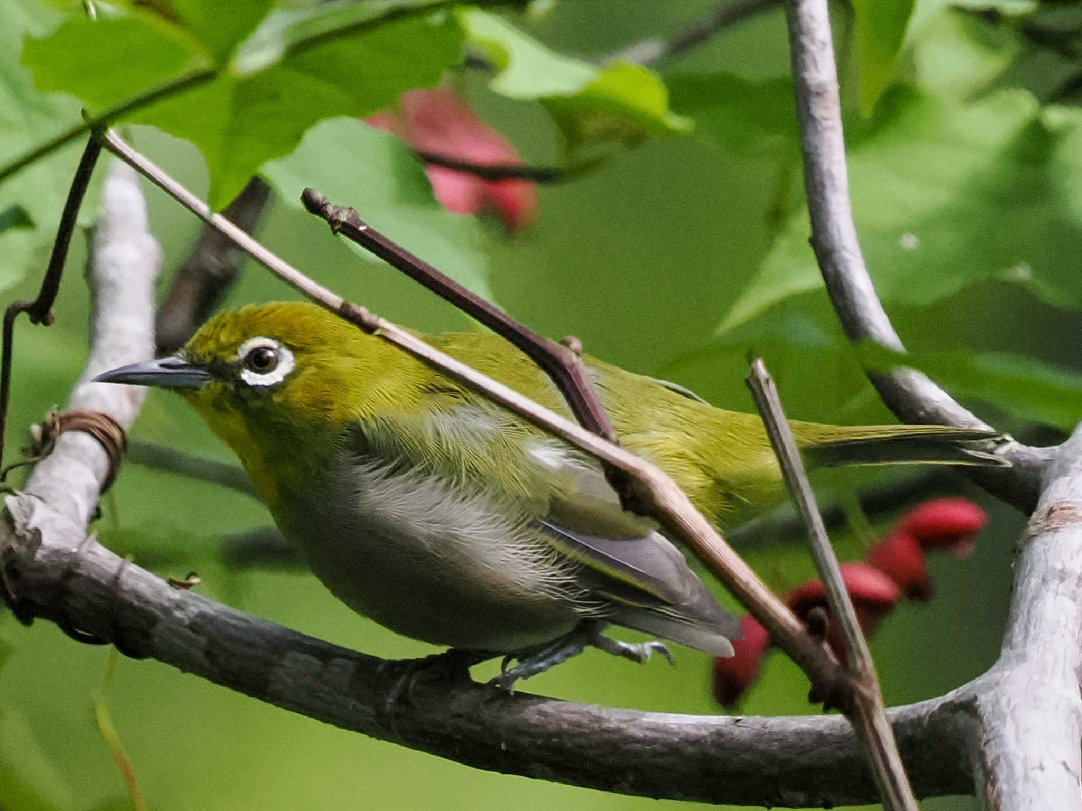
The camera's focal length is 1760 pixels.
**Question:** longest dimension the green bird at [487, 484]
Use mm.
**Answer:** 107 mm.

**Question:** Ignore everything else; how wide is the green bird at [487, 484] (mm)?
**Answer:** 36 mm.

